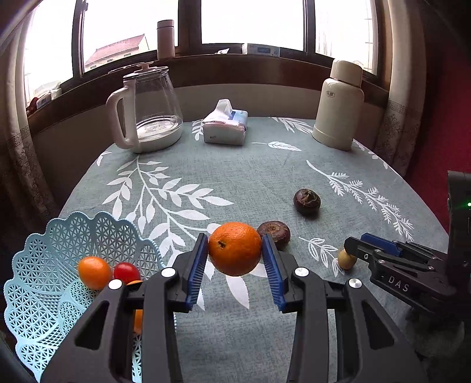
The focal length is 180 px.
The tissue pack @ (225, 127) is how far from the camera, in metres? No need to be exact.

It's roughly 0.38 metres from the lens.

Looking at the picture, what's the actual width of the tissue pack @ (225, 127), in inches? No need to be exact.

Something like 4 inches.

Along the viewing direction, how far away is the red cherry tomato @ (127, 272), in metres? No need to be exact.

0.14 metres or so.

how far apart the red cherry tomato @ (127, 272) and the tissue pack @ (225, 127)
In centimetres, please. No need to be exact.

Around 34 centimetres.

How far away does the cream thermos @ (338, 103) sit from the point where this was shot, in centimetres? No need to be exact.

The camera is 36 centimetres from the cream thermos @ (338, 103).

